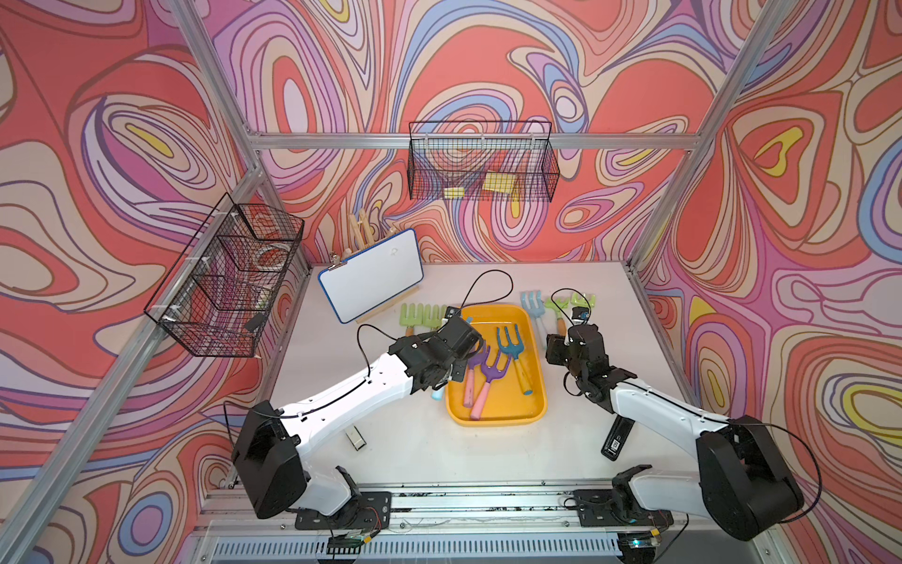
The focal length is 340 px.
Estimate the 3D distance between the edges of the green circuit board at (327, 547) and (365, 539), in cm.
8.6
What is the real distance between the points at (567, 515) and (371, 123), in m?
1.050
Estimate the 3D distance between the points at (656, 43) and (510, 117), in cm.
34.6
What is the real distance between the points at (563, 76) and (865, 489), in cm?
97.0
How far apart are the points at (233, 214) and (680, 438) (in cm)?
99.0
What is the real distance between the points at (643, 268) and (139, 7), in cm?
143.9
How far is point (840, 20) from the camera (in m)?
0.594
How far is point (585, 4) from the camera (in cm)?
73.0
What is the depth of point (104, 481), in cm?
55.0
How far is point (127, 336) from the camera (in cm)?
59.4
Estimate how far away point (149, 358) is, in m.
0.595
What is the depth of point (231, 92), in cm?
81.9
